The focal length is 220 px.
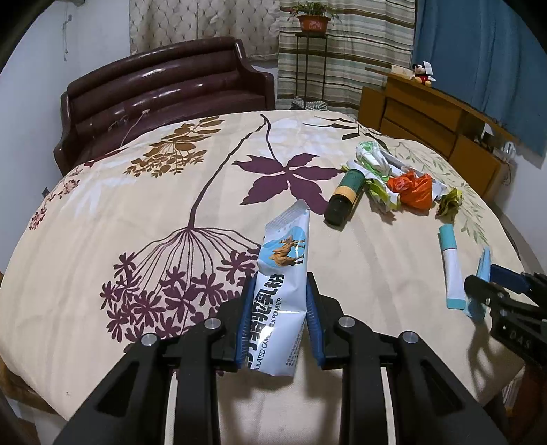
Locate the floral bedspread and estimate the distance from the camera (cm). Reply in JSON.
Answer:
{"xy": [119, 204], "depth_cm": 20.9}

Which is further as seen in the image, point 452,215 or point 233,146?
point 233,146

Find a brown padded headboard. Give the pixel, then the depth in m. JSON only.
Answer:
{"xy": [164, 89], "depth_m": 1.501}

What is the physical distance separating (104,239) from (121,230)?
23 millimetres

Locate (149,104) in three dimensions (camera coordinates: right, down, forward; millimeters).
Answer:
(-1086, -1036, 1436)

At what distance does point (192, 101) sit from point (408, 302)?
198.5 centimetres

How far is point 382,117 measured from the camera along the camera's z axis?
1.451 meters

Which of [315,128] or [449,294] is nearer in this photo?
[449,294]

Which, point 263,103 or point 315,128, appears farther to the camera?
point 263,103

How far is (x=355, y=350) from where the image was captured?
6.0 cm

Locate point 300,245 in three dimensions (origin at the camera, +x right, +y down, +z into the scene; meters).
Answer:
(0.015, 0.012, 0.115)

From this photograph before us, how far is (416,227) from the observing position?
0.604 ft

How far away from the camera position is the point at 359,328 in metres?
0.071

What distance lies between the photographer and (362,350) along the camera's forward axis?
0.194ft

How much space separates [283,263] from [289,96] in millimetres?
2384

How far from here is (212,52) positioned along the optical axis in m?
1.585

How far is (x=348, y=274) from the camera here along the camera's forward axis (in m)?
0.151

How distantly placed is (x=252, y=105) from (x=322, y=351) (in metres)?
1.882

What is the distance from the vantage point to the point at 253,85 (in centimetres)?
167.4
